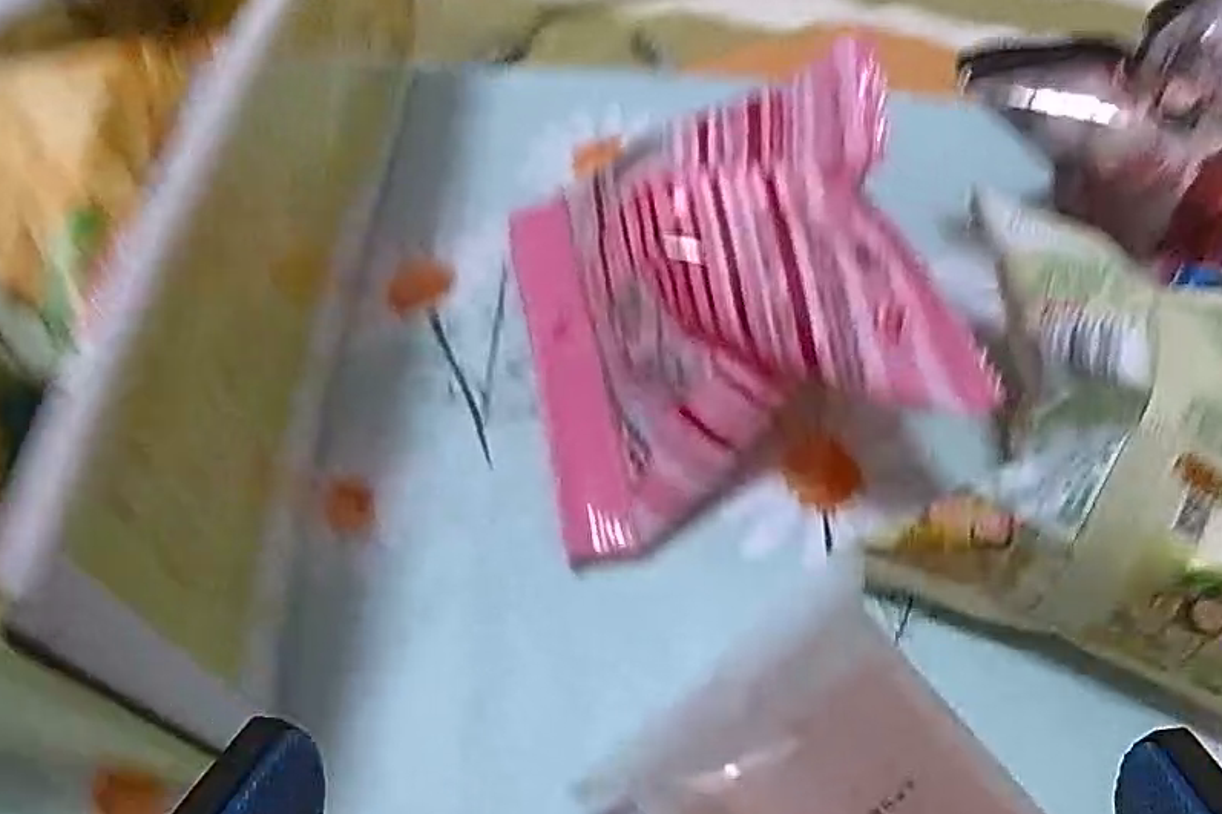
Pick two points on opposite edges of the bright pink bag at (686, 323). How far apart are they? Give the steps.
True span ≈ 10.1 cm
Opposite edges: (536, 383), (902, 237)
Apparent span = √((902 − 536)² + (383 − 237)²) = 394 px
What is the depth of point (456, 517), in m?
0.24
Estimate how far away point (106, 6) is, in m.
0.18
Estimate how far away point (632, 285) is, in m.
0.21
